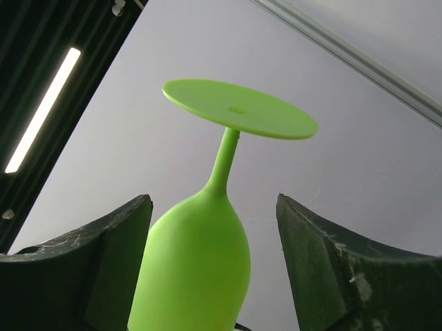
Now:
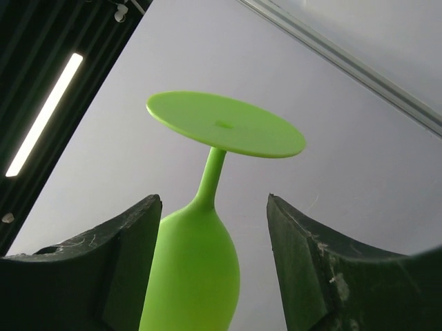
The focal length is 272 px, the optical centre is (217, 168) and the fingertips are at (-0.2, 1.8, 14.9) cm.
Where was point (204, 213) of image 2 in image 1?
[216, 199]
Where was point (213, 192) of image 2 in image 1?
[226, 177]
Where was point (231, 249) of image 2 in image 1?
[242, 236]
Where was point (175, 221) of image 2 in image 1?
[186, 209]
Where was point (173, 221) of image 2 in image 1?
[183, 208]
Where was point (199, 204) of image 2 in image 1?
[212, 189]
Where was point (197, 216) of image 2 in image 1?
[209, 202]
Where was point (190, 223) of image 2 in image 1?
[202, 209]
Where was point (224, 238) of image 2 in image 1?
[236, 225]
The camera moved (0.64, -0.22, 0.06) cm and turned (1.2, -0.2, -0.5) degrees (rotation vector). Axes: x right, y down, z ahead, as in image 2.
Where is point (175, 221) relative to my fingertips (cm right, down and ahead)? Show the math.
In image 1: (186, 209)
Lens distortion: small
With the camera's turn undone = (186, 209) rotated by (-1.2, 0.2, 0.5) degrees = (186, 215)
Disparity in x = 186 - 175 = 11 px
Pixels from centre = 186 - 217 = -31 px
Depth = (focal length · move right - pixels from centre · move ahead) / disparity = (272 · 0.64 - (-31) · 0.06) / 11 = (174.08 - (-1.86)) / 11 = 175.94 / 11 = 16.0 cm
Right of the camera = (x - centre x) · depth / focal length = (175 - 217) · 16.0 / 272 = -2.5 cm
Down from the camera = (y - centre y) · depth / focal length = (221 - 168) · 16.0 / 272 = 3.1 cm
Offset = (right, down, depth) - fingertips = (-2.5, 3.1, 16.0) - (-0.2, 1.8, 14.9) = (-2.3, 1.3, 1.1) cm
Between the fingers? maybe
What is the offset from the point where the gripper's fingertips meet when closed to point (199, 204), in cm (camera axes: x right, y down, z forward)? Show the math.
In image 1: (212, 189)
Lens distortion: too large to triangulate
Depth ≈ 15.9 cm
Right of the camera = (x - centre x) · depth / focal length = (199 - 217) · 15.9 / 272 = -1.1 cm
Down from the camera = (y - centre y) · depth / focal length = (204 - 168) · 15.9 / 272 = 2.1 cm
Offset = (right, down, depth) - fingertips = (-1.1, 2.1, 15.9) - (-0.2, 1.8, 14.9) = (-0.9, 0.3, 1.0) cm
Between the fingers? yes
